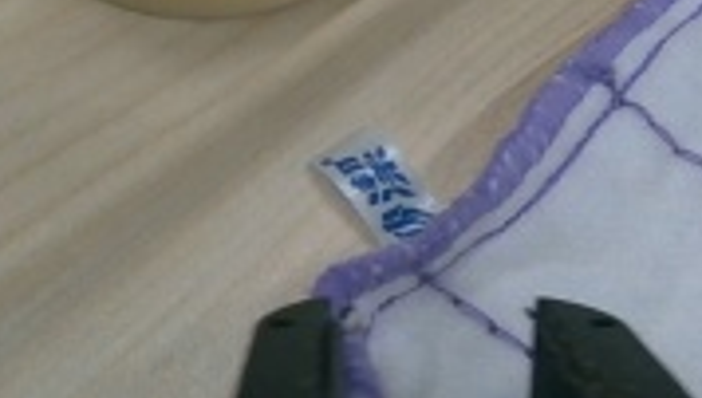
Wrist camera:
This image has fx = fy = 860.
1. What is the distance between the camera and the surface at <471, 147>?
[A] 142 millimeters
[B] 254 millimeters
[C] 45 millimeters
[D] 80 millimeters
A
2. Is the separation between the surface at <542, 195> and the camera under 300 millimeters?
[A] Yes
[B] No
A
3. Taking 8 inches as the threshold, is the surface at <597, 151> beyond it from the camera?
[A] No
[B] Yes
A
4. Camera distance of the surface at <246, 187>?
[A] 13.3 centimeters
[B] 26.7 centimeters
A
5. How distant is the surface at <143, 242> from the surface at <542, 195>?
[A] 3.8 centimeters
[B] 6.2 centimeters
B
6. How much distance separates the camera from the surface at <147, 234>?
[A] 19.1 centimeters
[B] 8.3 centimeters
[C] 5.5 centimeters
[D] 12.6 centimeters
D
